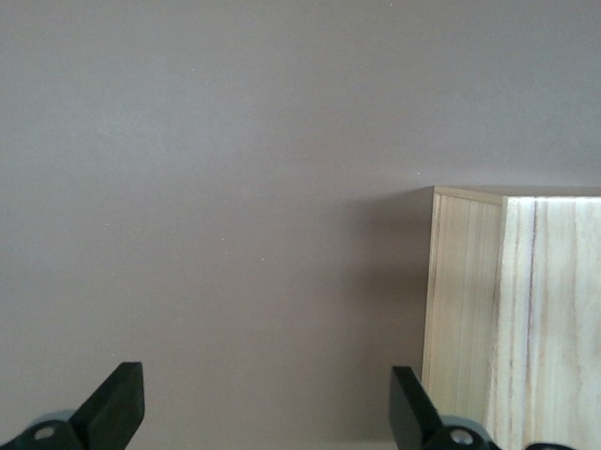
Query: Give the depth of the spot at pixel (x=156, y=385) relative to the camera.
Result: 64.5 cm from the camera.
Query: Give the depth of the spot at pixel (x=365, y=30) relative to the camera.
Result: 58.4 cm from the camera.
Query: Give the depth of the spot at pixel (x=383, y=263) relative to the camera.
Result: 62.9 cm from the camera.
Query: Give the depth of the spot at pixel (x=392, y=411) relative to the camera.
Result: 17.0 cm from the camera.
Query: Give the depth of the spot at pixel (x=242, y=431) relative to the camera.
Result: 65.9 cm from the camera.
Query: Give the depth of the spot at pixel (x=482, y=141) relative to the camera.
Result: 60.8 cm from the camera.
